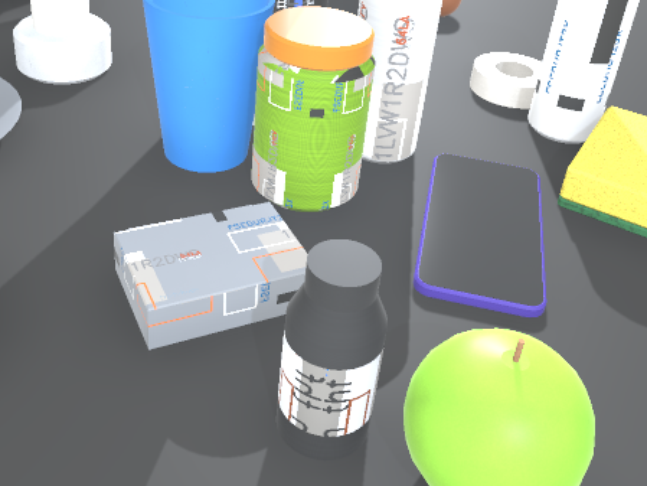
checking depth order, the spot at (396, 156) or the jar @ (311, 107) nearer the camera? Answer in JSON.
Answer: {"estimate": "jar @ (311, 107)"}
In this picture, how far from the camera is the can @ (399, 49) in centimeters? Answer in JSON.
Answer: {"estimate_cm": 50.6}
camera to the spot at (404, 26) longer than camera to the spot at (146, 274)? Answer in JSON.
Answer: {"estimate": true}
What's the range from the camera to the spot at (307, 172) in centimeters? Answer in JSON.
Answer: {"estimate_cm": 48.2}
